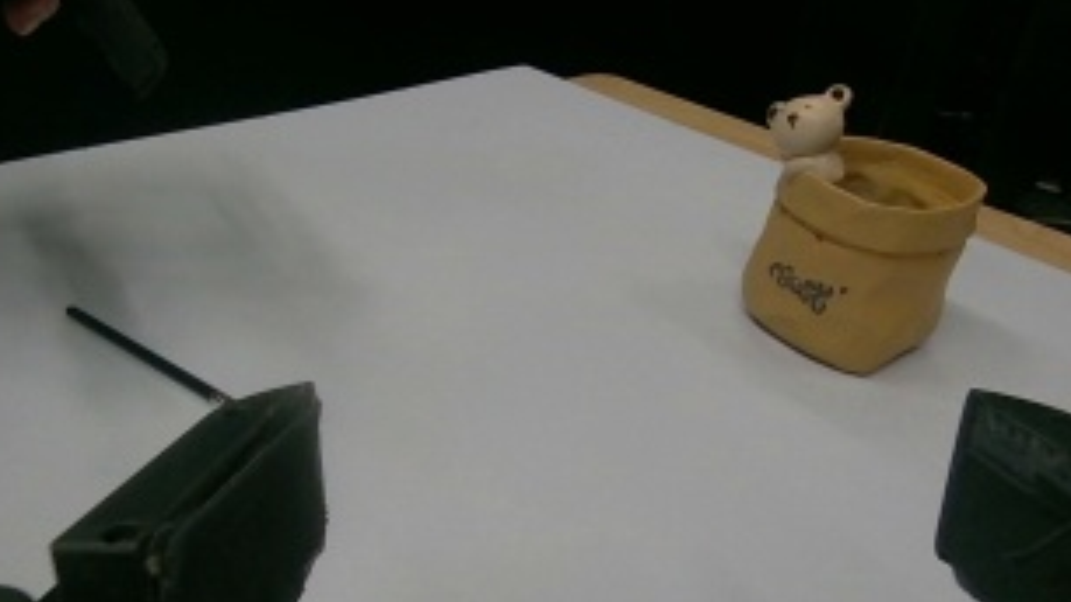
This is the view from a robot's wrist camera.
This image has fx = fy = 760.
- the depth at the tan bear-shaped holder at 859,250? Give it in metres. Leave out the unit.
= 0.292
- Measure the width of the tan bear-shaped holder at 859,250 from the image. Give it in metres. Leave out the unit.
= 0.075
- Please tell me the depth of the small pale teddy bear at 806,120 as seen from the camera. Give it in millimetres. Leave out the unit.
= 294
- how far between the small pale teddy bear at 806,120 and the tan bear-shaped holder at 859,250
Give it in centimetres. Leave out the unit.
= 5.4
